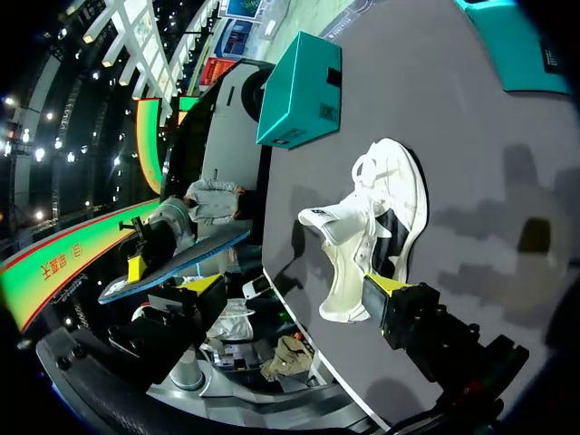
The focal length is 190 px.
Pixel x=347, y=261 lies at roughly 26.5cm from the camera.
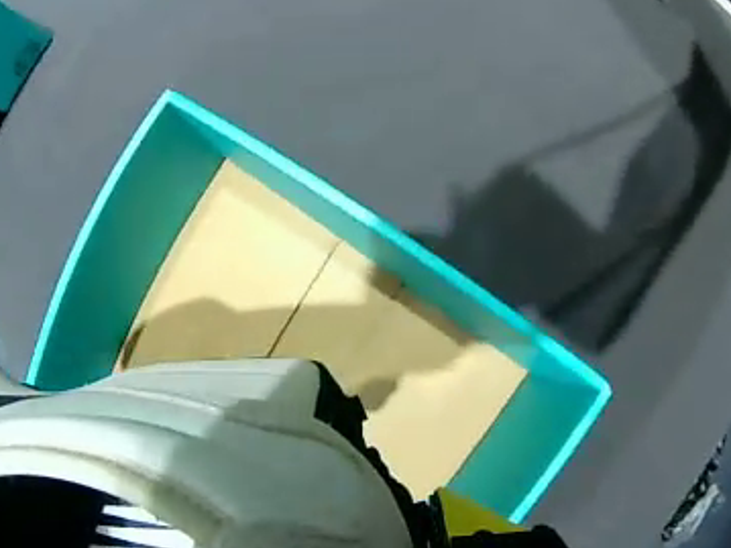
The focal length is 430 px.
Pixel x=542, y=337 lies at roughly 24.5cm from the camera.
